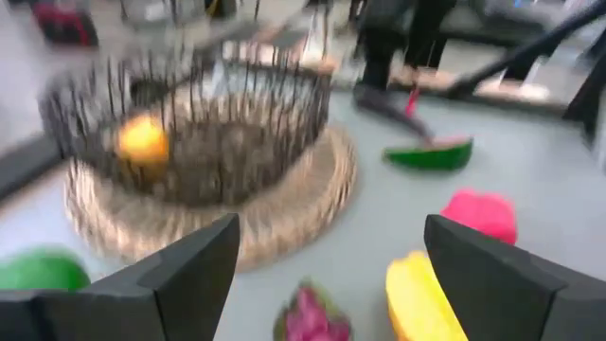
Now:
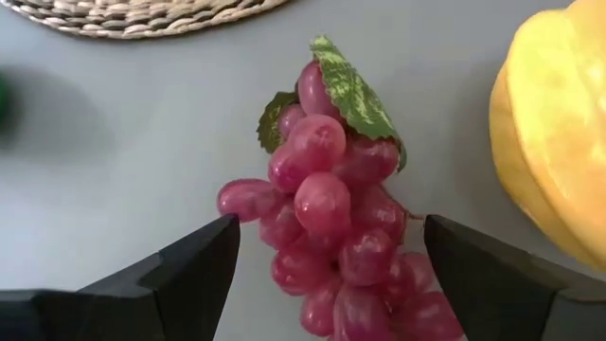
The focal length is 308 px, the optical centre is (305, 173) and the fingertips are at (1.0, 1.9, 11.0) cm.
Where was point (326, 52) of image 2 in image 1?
[311, 286]
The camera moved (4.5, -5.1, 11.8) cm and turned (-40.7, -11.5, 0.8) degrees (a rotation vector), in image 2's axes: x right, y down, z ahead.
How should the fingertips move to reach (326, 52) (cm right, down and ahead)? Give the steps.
Same point in image 1: (311, 286)
Lens distortion: small
With the camera's turn undone = (311, 286) rotated by (40.7, 11.5, -0.8) degrees = (377, 56)
Parallax in x = 377 - 326 = 51 px
Pixels from centre = 377 - 305 = 72 px
Depth = (focal length * move right - pixels from centre * move ahead) / parallax = (308 * 4.5 - 72 * 11.8) / 51 = (1386 - 849.6) / 51 = 536.4 / 51 = 10.5 cm
Right of the camera = (x - centre x) * depth / focal length = (326 - 305) * 10.5 / 308 = 0.7 cm
Down from the camera = (y - centre y) * depth / focal length = (52 - 173) * 10.5 / 308 = -4.1 cm
From the fingertips = (right, down, depth) - fingertips = (0.7, -4.1, 10.5) - (1.0, 1.9, 11.0) = (-0.3, -6.0, -0.5) cm
Between the fingers? no
